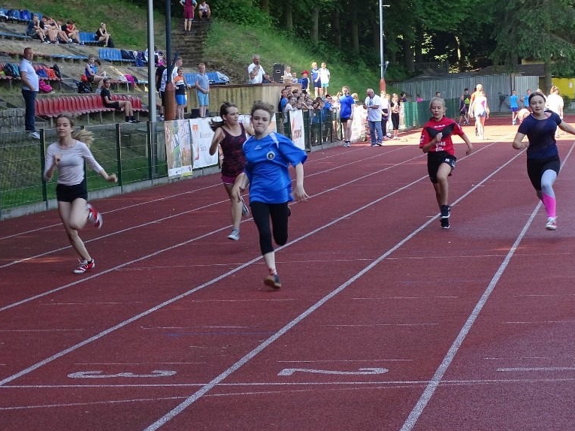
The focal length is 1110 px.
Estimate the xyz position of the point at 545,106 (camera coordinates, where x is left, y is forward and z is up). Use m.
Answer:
(-3.38, 14.50, 1.42)

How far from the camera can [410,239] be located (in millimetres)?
14375

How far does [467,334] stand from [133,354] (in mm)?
2564

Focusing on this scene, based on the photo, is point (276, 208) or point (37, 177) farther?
point (37, 177)

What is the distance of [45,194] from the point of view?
2045cm

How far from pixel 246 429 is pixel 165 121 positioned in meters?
20.7

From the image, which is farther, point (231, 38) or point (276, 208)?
point (231, 38)

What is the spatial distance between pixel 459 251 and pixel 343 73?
5005cm

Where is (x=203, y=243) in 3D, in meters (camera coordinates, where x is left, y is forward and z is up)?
(1.13, 14.97, -0.38)

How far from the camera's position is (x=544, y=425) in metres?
6.06

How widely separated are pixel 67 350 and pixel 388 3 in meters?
65.3

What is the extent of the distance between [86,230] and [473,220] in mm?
5901

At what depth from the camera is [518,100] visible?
50.4 meters

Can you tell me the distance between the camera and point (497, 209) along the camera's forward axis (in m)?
17.5

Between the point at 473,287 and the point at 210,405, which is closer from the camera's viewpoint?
the point at 210,405

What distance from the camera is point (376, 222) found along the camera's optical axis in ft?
54.2

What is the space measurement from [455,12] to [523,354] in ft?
214

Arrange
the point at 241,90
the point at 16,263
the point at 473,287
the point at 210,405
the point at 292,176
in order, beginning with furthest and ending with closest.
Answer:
1. the point at 241,90
2. the point at 292,176
3. the point at 16,263
4. the point at 473,287
5. the point at 210,405

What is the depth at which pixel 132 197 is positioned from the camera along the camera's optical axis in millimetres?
22706

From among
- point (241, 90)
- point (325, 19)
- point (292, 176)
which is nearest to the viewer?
point (292, 176)

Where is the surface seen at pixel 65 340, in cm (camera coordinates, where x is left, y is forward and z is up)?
(180, 899, -101)

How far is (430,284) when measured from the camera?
10954mm

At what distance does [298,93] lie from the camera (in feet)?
123
